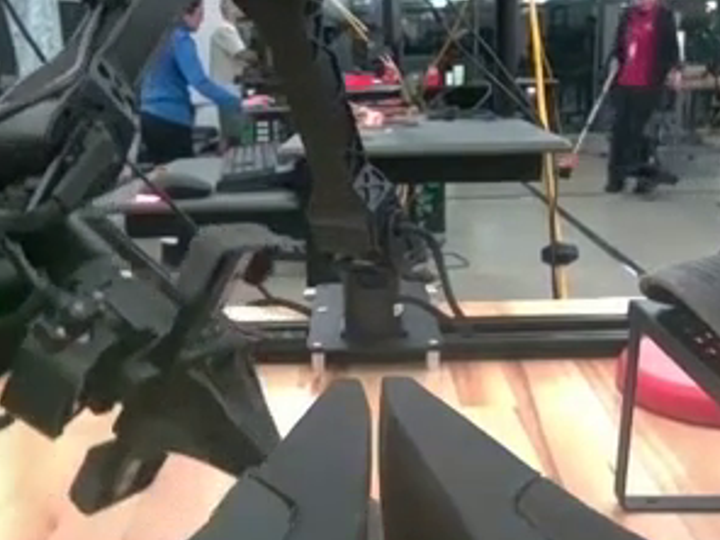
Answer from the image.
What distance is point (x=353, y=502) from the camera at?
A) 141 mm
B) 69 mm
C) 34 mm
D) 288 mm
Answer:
B) 69 mm
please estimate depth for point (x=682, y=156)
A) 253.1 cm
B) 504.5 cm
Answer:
B) 504.5 cm
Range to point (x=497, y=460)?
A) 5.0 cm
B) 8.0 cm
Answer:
B) 8.0 cm
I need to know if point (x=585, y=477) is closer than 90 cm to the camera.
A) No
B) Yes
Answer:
B) Yes
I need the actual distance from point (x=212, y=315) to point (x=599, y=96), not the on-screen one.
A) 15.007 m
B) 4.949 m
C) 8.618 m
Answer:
B) 4.949 m
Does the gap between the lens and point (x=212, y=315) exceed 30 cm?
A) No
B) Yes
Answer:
B) Yes
